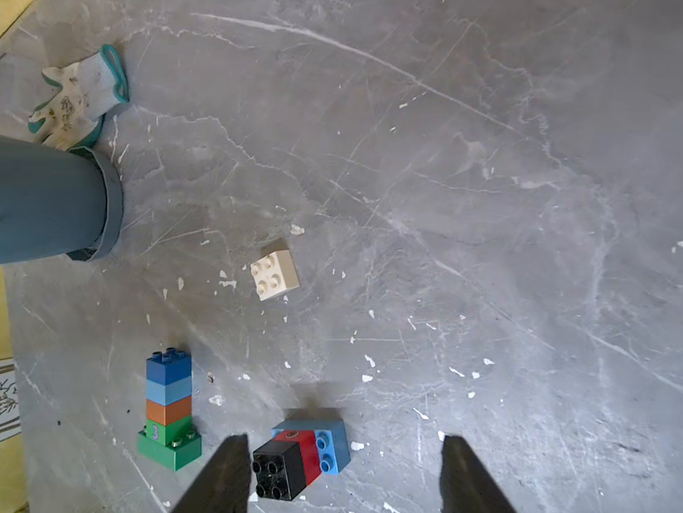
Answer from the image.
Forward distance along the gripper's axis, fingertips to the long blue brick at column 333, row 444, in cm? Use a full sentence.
Projected onto the approach axis, the distance from the fingertips to the long blue brick at column 333, row 444 comes to 15.4 centimetres.
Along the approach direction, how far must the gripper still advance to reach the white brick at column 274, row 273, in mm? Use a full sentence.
Depth-wise, along the approach, the white brick at column 274, row 273 lies in front of the fingers by 235 millimetres.
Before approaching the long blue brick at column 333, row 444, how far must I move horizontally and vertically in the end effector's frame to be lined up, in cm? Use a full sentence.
Aligning the claw with the long blue brick at column 333, row 444 in gripper coordinates takes 0.4 centimetres left and 20.0 centimetres down.
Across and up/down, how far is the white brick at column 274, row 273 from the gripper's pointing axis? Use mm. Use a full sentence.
The alignment correction needed for the white brick at column 274, row 273 in the end effector's frame is 55 millimetres left and 104 millimetres down.
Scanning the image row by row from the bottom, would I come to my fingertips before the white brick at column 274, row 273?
Yes.
